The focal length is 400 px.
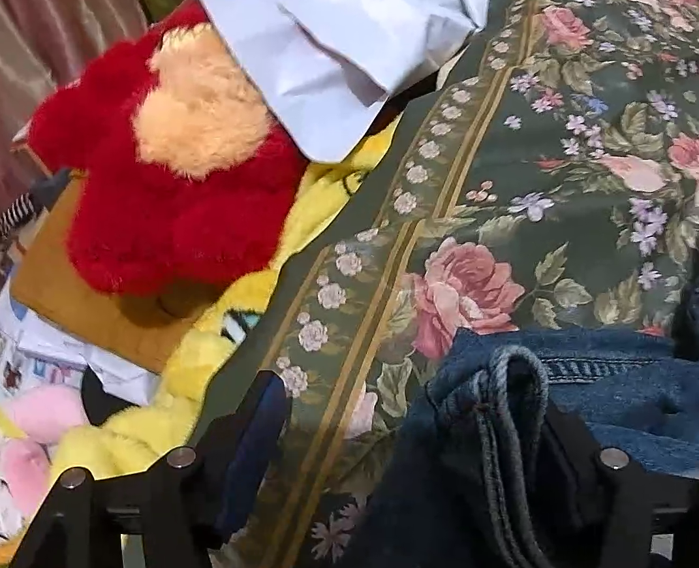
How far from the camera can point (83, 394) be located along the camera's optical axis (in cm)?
28.9

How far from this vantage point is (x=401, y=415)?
127mm

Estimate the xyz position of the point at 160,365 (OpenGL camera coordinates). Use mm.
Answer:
(-144, -61, -275)

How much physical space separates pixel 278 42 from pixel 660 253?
0.967 ft

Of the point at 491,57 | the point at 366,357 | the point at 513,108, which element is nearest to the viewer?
the point at 366,357

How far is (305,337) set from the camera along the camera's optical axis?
144 mm

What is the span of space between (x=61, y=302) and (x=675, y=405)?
0.451 m

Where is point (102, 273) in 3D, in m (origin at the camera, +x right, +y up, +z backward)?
(-0.161, 0.006, -0.225)

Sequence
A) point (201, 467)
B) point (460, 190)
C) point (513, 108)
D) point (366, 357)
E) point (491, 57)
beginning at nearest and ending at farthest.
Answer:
point (201, 467), point (366, 357), point (460, 190), point (513, 108), point (491, 57)

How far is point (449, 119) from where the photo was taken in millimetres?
218

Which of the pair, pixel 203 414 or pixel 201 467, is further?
pixel 203 414

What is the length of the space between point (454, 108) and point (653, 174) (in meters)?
0.124

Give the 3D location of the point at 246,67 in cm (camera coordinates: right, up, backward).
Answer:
(-7.8, 15.4, -25.3)

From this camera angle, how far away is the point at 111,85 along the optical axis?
0.251 m

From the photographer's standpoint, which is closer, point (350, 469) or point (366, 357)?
point (350, 469)

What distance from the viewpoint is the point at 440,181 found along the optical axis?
19.2 centimetres

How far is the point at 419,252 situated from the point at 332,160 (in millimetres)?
116

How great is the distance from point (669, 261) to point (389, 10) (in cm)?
29.9

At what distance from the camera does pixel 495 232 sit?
15.8 centimetres

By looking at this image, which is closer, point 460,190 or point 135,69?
point 460,190

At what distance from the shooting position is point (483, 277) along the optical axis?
6.06 inches

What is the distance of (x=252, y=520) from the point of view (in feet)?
0.357

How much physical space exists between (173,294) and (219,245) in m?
0.081
